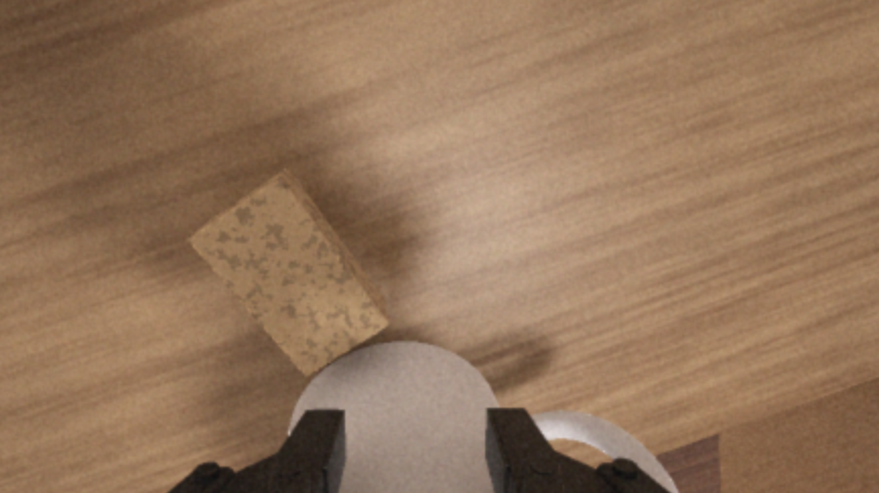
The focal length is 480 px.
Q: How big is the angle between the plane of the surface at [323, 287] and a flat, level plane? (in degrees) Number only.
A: 0
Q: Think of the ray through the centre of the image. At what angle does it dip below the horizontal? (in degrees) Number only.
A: 70
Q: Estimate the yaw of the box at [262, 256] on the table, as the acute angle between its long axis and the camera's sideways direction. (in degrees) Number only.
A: 59
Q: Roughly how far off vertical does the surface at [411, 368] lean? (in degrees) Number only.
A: 0
